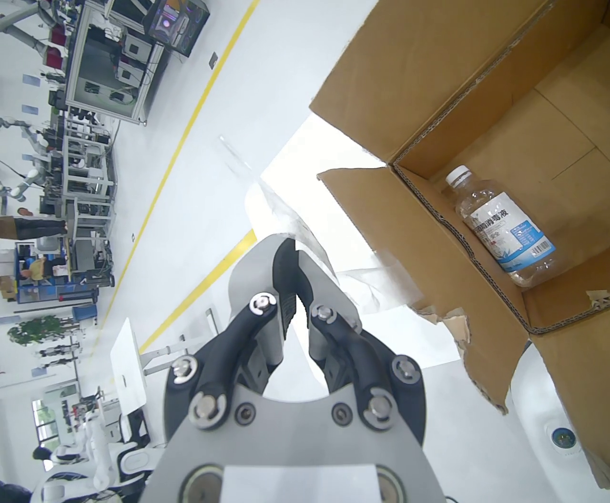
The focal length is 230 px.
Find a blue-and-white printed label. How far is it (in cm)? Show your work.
Pixel: (505, 229)
Edges: (485, 203), (533, 263)
Size in the image = √((533 - 485)² + (263 - 203)²) = 77 px
Physical size ≈ 9.1 cm
Depth = focal length · physical size / size in the image = 230 · 9.1 / 77 = 27.2 cm
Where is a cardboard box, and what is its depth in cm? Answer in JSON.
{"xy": [503, 89], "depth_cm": 24.4}
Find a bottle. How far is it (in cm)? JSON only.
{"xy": [520, 246], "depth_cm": 26.5}
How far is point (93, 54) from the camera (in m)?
2.207
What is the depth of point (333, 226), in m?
0.511
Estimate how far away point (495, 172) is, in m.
0.323
